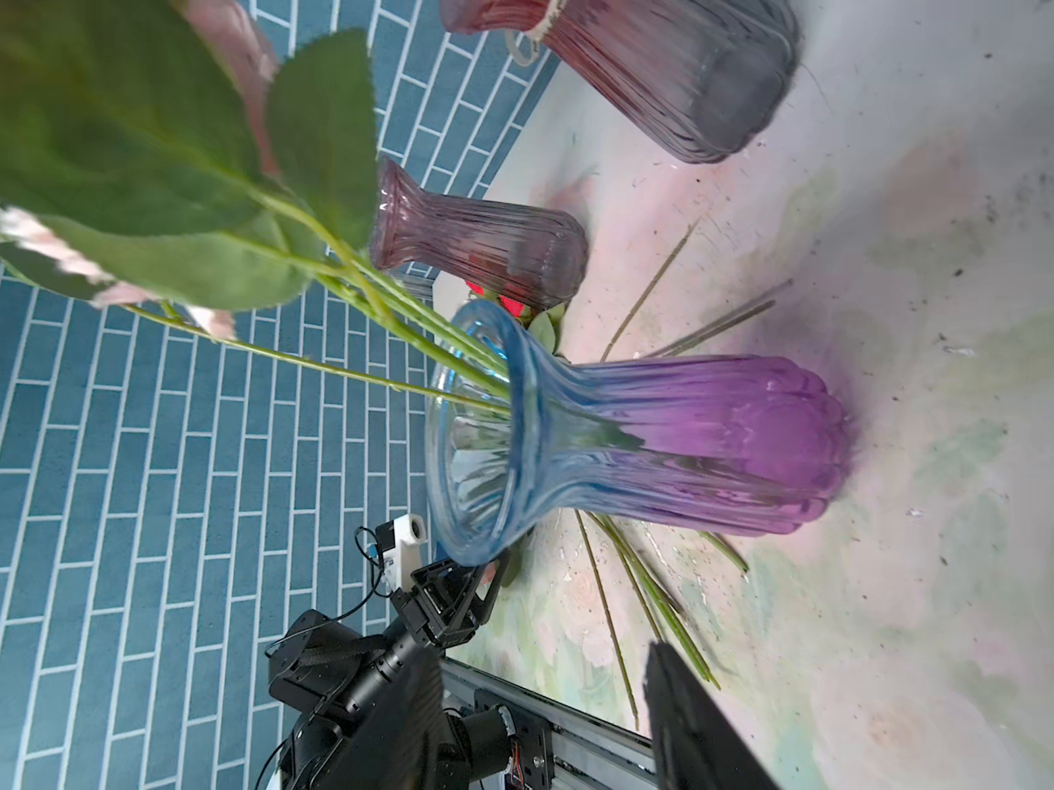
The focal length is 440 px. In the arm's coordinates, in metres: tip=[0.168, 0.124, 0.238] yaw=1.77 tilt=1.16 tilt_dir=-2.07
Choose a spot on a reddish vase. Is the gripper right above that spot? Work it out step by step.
Reddish vase: at (510, 248)
Going straight down, the gripper lands at: (967, 566)
Offset right in the picture ≈ -0.292 m
Offset up in the picture ≈ 0.264 m
Picture right, in the arm's axes = (cos(yaw), sin(yaw)) = (cos(1.77), sin(1.77)) = (-0.198, 0.980)
Picture up, in the arm's axes = (-sin(yaw), cos(yaw)) = (-0.980, -0.198)
Move = offset right * picture right + offset up * picture up = -0.292 * (-0.198, 0.980) + 0.264 * (-0.980, -0.198) = (-0.201, -0.338) m
Goal = tip + move = (0.168, 0.124) + (-0.201, -0.338) = (-0.033, -0.214) m
Distance to move = sqrt((-0.201)^2 + (-0.338)^2) = 0.393 m
Lined up (within 0.02 m)? 0.393 >= 0.02, so no
